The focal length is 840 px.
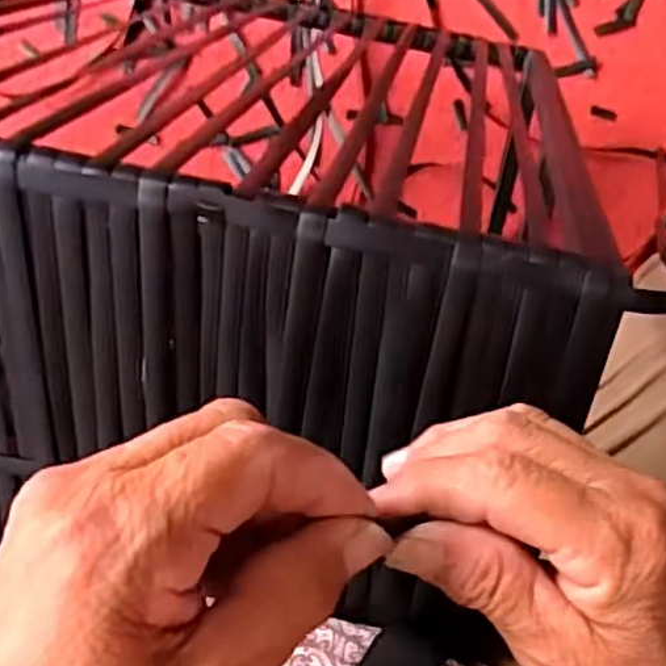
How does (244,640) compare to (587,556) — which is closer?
(244,640)

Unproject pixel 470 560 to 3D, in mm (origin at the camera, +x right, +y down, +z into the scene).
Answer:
(39, 65, 231)

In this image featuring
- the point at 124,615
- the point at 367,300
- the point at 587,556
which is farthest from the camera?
the point at 367,300

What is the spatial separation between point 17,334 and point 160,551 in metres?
0.176

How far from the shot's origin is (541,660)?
0.226 metres

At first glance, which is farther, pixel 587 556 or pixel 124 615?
pixel 587 556

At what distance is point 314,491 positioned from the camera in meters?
0.215

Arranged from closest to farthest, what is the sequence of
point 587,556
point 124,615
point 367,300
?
point 124,615 → point 587,556 → point 367,300

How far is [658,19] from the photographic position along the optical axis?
831mm

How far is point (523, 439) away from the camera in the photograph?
0.245m

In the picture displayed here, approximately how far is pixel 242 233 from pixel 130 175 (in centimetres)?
4.1

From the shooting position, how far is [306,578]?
20.6cm

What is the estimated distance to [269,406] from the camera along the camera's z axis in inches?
12.88

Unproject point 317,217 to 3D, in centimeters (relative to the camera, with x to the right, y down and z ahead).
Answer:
(-0.4, -3.7, 29.5)

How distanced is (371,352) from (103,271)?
99mm

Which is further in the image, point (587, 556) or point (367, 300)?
point (367, 300)

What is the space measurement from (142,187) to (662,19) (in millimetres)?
697

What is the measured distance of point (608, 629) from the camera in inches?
8.67

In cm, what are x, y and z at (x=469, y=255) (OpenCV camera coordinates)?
(4.7, -2.5, 29.1)

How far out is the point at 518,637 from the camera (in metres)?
0.228

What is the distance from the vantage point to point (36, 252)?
1.040ft

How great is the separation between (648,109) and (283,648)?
0.757 m

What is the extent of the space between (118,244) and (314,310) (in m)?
0.071
